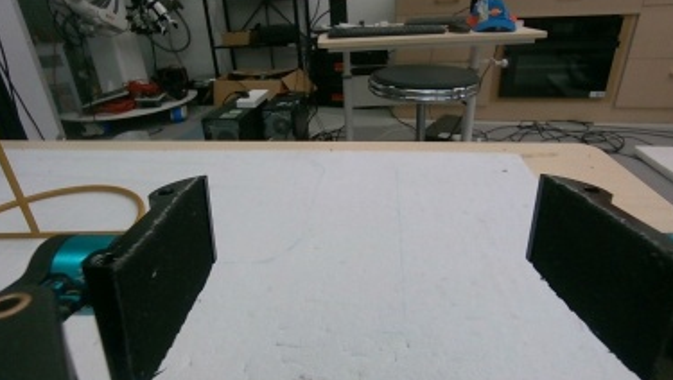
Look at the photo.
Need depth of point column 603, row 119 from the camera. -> roughly 239.8 centimetres
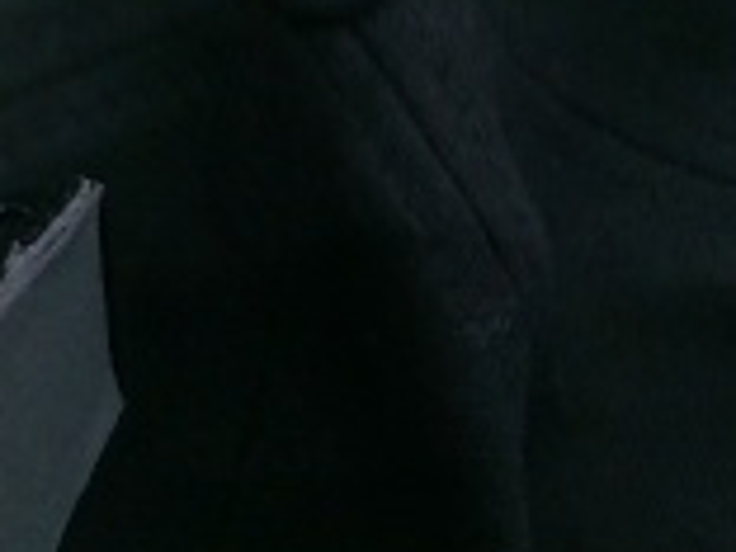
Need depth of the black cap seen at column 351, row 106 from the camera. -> roughly 9.3 centimetres
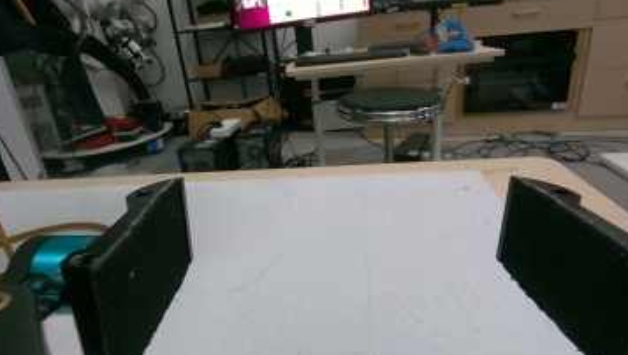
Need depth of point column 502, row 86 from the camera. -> roughly 245.1 centimetres
